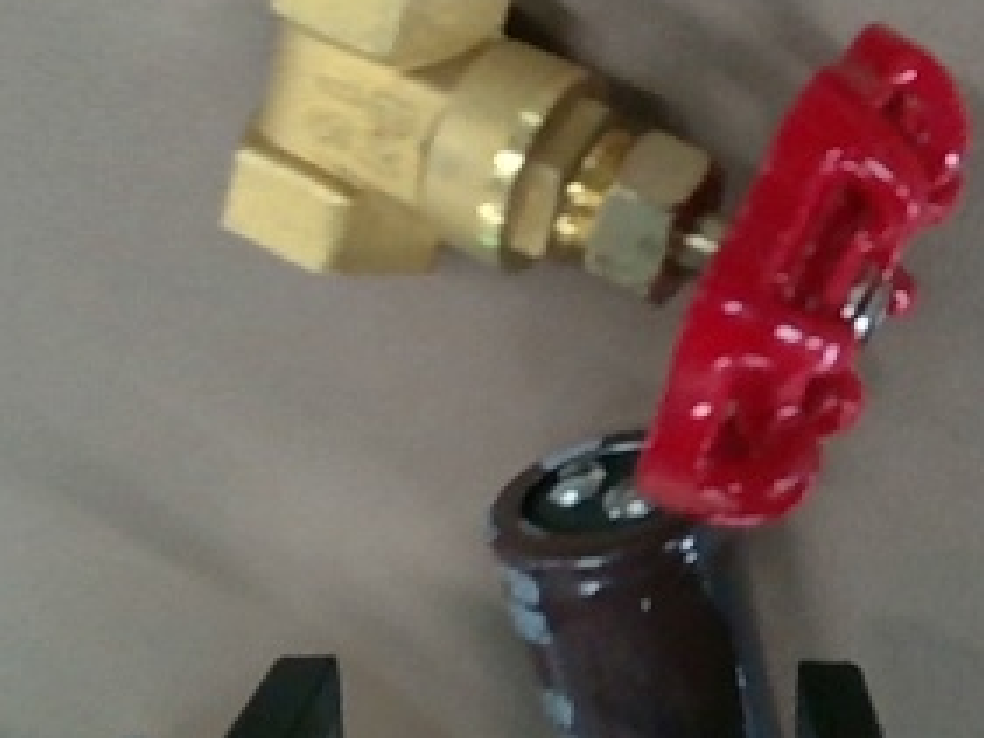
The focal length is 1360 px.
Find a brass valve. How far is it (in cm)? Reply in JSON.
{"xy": [407, 134], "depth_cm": 13.7}
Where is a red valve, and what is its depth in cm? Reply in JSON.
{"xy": [866, 159], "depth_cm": 11.4}
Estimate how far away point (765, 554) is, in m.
0.175
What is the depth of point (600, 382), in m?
0.170
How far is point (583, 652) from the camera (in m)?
0.151
